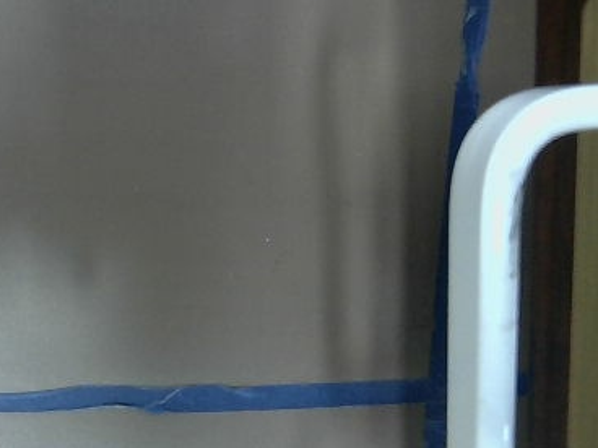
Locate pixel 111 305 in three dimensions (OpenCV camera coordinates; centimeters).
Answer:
(-6.7, 3.0, 26.5)

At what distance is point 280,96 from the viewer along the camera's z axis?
10.73 inches

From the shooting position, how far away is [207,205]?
0.271 metres

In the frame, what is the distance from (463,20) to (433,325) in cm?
11.9

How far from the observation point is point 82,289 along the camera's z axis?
26.1 cm

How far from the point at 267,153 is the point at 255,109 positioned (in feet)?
0.054

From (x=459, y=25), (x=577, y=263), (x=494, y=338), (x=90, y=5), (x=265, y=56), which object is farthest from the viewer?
(x=459, y=25)

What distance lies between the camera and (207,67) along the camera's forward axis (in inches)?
10.35

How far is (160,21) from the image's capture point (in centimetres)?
25.5

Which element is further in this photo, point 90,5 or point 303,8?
point 303,8

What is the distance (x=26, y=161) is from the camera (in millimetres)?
249

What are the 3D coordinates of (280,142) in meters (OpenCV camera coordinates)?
(-0.007, -0.030, 0.275)

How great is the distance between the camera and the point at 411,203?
0.295 metres

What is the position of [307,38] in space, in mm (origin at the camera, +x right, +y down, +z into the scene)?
(3, -67, 272)

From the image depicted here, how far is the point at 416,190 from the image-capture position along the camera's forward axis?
0.967 ft

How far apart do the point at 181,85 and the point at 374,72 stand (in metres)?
0.073

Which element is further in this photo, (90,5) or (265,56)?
(265,56)

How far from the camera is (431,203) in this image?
29.7 centimetres

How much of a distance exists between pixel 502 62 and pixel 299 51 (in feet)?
0.267

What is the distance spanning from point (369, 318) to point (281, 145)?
0.077 metres

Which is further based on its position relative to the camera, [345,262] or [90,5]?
[345,262]

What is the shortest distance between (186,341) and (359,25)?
0.133 m

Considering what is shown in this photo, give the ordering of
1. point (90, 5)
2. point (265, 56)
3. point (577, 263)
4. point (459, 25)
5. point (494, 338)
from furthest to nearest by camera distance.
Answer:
point (459, 25)
point (265, 56)
point (90, 5)
point (577, 263)
point (494, 338)
